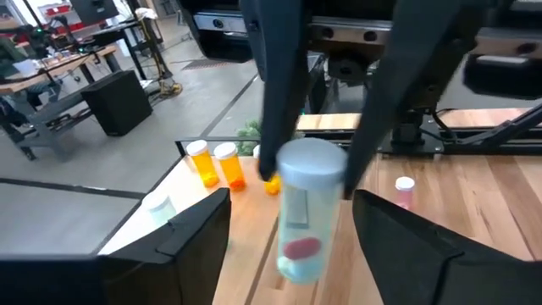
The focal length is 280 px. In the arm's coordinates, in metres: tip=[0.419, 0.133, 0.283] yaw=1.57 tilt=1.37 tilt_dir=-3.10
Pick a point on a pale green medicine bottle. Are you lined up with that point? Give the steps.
Pale green medicine bottle: pixel (298, 222)
Going straight down, the gripper lands at: (303, 224)
Offset right in the image ≈ -0.002 m
Offset up in the image ≈ 0.004 m
Image right, in the arm's axes = (cos(yaw), sin(yaw)) = (cos(1.57), sin(1.57)) = (0.001, 1.000)
Image up, in the arm's axes = (-sin(yaw), cos(yaw)) = (-1.000, 0.001)
Move = offset right · image right + offset up · image up = -0.002 · (0.001, 1.000) + 0.004 · (-1.000, 0.001) = (-0.004, -0.002) m
New position = tip + move = (0.419, 0.133) + (-0.004, -0.002) = (0.415, 0.131) m
Distance to move = √((-0.004)² + (-0.002)²) = 0.004 m
Lined up (within 0.02 m)? 0.004 < 0.02, so yes
